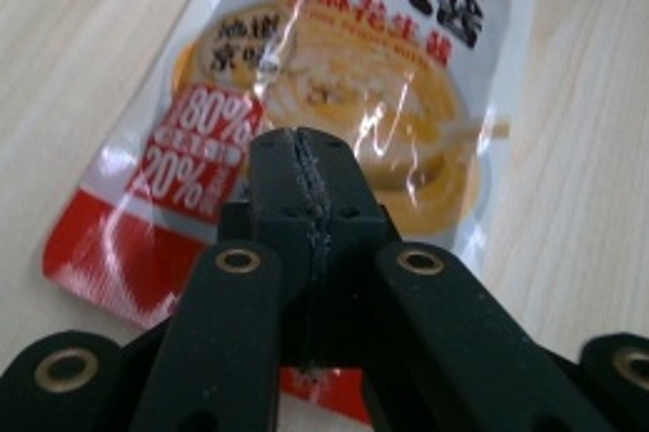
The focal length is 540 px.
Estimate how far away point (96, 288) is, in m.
0.114
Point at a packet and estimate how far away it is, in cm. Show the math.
Location: (350, 33)
Opposite edges: (175, 28), (487, 216)
Span in pixels = sqrt((487 - 175)**2 + (216 - 28)**2) = 364 px
True span ~ 9.3 cm
Depth = focal length * true span / span in pixels = 540 * 9.3 / 364 = 13.8 cm
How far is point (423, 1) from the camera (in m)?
0.139
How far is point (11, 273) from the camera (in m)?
0.119
